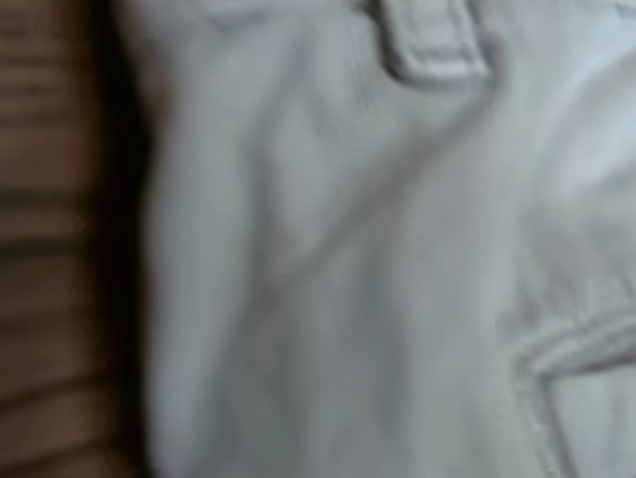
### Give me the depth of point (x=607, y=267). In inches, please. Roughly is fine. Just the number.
4

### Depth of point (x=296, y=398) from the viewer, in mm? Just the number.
97

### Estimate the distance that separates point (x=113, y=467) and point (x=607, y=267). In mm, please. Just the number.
77

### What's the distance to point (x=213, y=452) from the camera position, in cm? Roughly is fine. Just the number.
10

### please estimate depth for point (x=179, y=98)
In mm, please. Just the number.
100

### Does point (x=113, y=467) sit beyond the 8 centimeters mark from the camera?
Yes.

